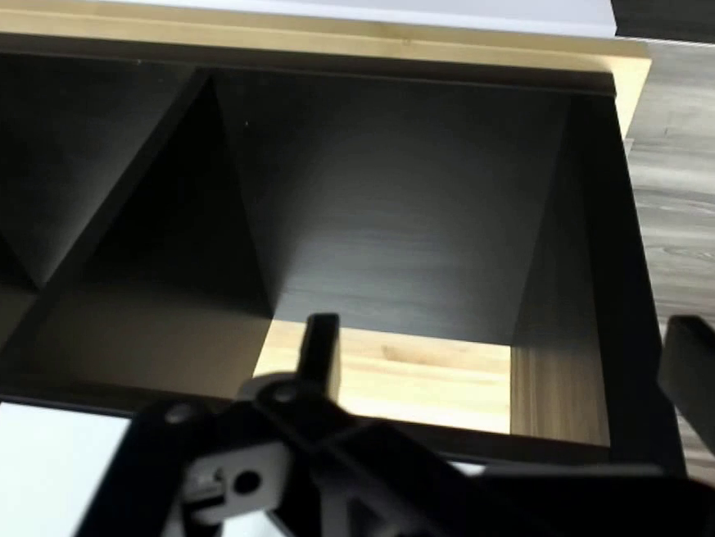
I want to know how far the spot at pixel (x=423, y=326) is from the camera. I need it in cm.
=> 81.7cm
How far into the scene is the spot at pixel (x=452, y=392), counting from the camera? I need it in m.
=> 0.891m
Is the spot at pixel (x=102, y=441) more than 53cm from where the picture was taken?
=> no
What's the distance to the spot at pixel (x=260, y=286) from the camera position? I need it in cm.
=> 78.4cm
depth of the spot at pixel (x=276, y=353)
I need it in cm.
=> 88.0cm
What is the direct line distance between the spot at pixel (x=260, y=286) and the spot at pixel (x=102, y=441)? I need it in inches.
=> 18.4in
